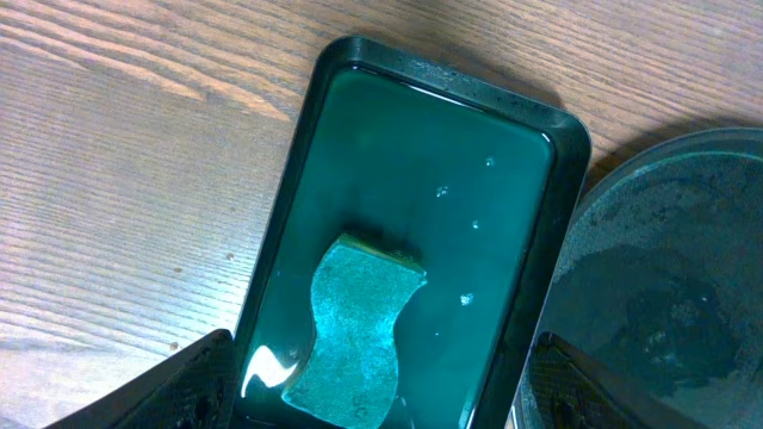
How far left/right must the TCP travel to sit in line with the green sponge? Measure in cm. Tell me briefly.
Best guess: 1.1 centimetres to the left.
Tell me the sideways distance I'd have to cover to line up with the dark green tray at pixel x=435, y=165. Measure in cm. Tell me briefly.
Approximately 3.8 centimetres to the right.
How far forward, along the gripper's axis, is the green sponge from the tips of the jaws? Measure in cm. Answer in a sentence.
It's 13.7 centimetres.
Tell me the along-axis distance from the gripper's tips to the dark green tray. Measure in cm. Tell me briefly.
About 20.0 centimetres along the axis.
